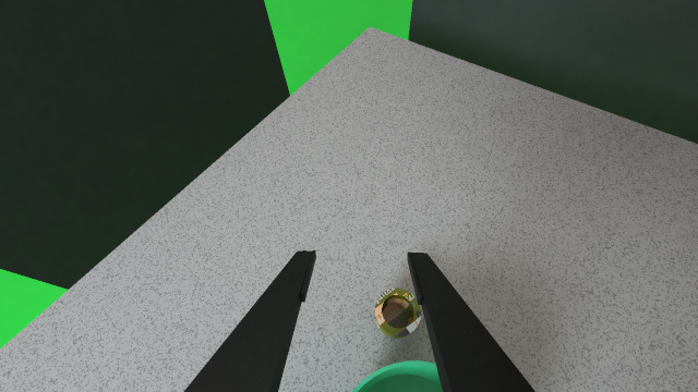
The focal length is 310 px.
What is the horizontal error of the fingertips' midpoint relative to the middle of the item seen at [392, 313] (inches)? Roughly 1.1 in.
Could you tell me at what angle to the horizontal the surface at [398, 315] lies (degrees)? Roughly 0°.
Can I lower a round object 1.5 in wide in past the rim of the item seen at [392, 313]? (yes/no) No.
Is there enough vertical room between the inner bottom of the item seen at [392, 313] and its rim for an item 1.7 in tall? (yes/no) No.
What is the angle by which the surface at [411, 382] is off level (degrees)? Roughly 0°.
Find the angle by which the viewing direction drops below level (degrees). Roughly 59°.
